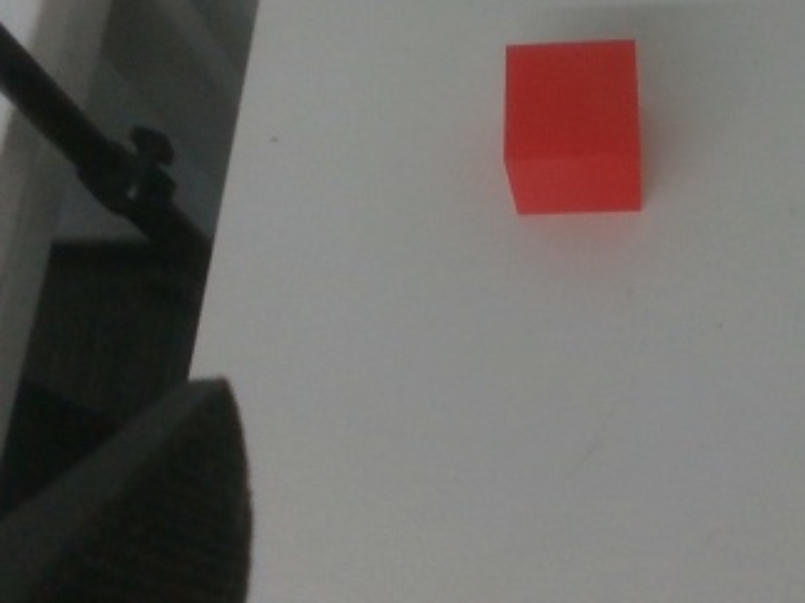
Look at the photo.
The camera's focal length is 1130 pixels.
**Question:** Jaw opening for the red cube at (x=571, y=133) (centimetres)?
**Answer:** 5.0 centimetres

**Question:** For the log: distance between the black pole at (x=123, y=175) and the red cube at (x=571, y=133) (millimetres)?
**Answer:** 229 millimetres

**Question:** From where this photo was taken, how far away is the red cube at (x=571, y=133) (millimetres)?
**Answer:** 414 millimetres

